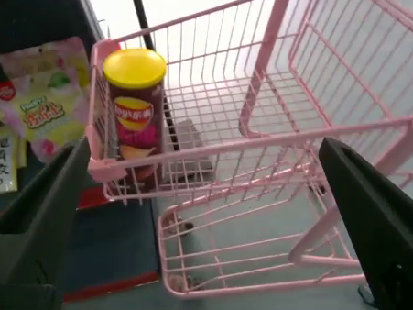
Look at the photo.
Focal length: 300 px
Question: The surface at (96, 126) vs the surface at (131, 56): how much deeper into the scene is the first?
A: 185 mm B: 129 mm C: 91 mm D: 263 mm
Answer: C: 91 mm

Question: Tell me how far it is between the can at pixel (131, 111) and the surface at (189, 265).
A: 456 mm B: 754 mm C: 276 mm D: 1246 mm
Answer: B: 754 mm

Question: How far off is the can at pixel (131, 111) from whoever took this picture?
A: 332 mm B: 658 mm
Answer: A: 332 mm

Question: In this picture, how far from the camera is the surface at (133, 109)?
A: 226 mm B: 329 mm
Answer: B: 329 mm

Question: What's the distance to the surface at (240, 225) from the camera position?
A: 1080 mm B: 1689 mm C: 2640 mm
Answer: A: 1080 mm

Question: Tell me how far into the scene the surface at (189, 265) sits, measured from the camera.
A: 966 mm B: 1797 mm
Answer: A: 966 mm

Question: Please tell me the depth of the surface at (293, 229) as seen from the camera.
A: 1063 mm B: 603 mm C: 343 mm
Answer: A: 1063 mm

